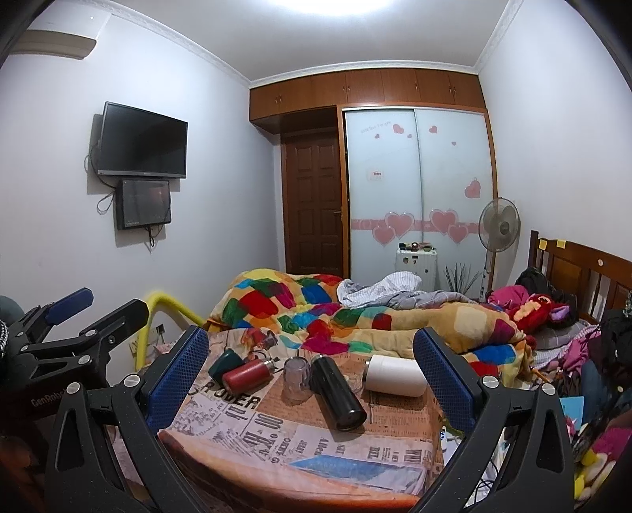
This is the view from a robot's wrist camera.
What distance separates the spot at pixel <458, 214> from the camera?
roughly 2.0 m

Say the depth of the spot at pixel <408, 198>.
roughly 2.1 m

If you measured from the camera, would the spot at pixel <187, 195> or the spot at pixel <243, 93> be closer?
the spot at pixel <187, 195>

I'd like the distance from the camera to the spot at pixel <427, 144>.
roughly 2.0 m

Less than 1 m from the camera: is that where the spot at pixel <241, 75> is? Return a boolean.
false

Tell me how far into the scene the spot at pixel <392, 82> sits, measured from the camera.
roughly 1.9 m

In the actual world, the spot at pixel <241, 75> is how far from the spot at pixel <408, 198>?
roughly 2.2 m

